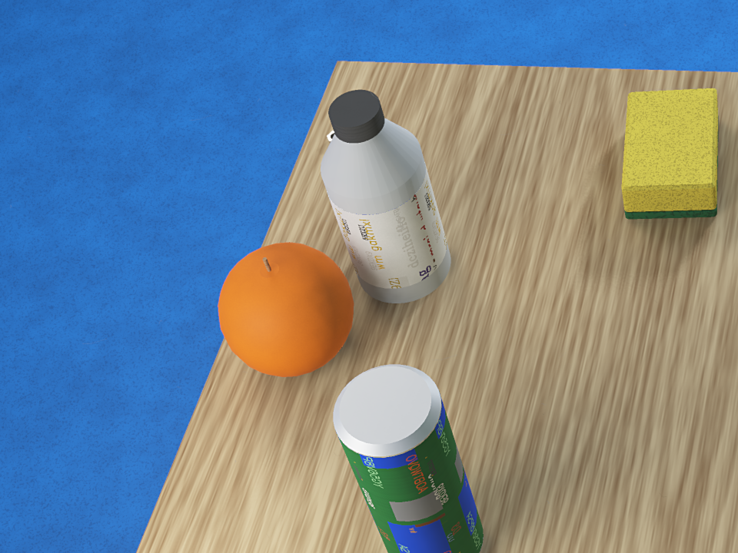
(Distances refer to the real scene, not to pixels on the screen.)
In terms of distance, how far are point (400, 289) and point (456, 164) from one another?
0.119m

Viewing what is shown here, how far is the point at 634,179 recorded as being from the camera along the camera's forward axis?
0.892 m

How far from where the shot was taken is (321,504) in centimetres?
82.8

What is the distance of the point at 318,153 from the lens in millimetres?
1011

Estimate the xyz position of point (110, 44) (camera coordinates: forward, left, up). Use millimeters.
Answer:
(2200, 390, 351)

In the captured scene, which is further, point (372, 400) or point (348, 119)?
point (348, 119)

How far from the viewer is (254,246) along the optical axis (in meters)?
1.866

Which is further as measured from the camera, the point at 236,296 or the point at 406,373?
the point at 236,296

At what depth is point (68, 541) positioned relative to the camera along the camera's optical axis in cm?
163.9

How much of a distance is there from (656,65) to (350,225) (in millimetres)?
1147

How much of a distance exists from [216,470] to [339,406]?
0.183 meters

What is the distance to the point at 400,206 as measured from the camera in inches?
33.34

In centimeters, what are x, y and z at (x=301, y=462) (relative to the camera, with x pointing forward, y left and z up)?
(84.9, 3.9, -10.8)

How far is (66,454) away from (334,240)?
0.865m

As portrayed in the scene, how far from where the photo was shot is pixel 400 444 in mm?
681

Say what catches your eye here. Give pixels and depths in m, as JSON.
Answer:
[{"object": "sponge", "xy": [671, 154], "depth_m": 0.898}]

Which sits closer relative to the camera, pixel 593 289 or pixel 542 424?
pixel 542 424

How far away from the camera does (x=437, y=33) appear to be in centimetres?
205.0
